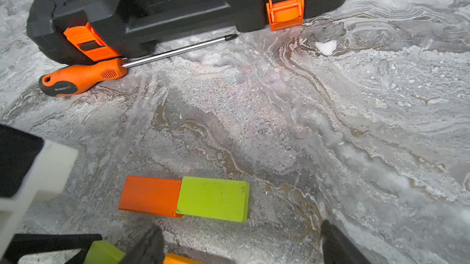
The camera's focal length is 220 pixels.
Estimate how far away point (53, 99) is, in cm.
30.5
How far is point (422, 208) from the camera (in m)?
0.16
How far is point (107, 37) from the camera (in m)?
0.25
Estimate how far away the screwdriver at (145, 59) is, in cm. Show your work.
Physical size ≈ 25.0 cm
Edge pixels: (40, 89), (234, 34)
Apparent size = sqrt((234 - 40)^2 + (89 - 34)^2) = 202 px
Depth = focal length * physical size / apparent size = 220 * 25.0 / 202 = 27.2 cm
